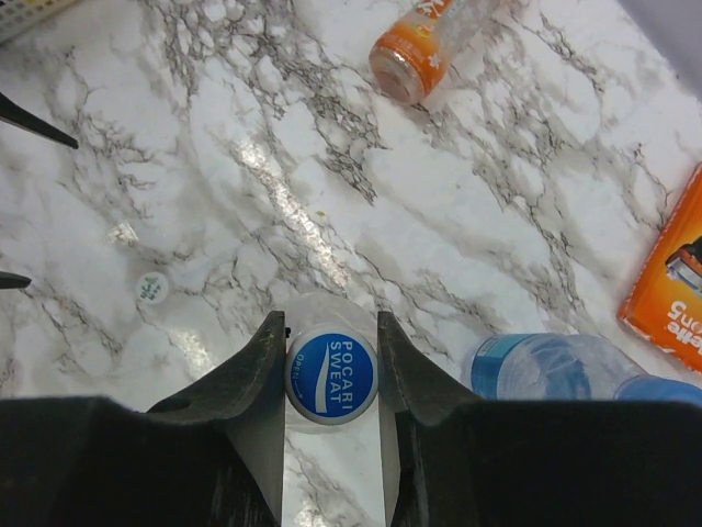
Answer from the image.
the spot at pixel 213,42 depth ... 426 mm.
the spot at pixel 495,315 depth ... 383 mm.
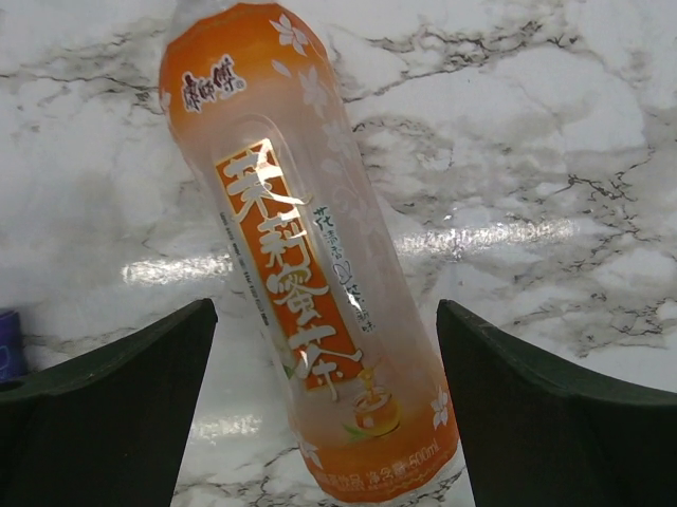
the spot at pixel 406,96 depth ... 194 mm.
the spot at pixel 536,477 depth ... 75 mm.
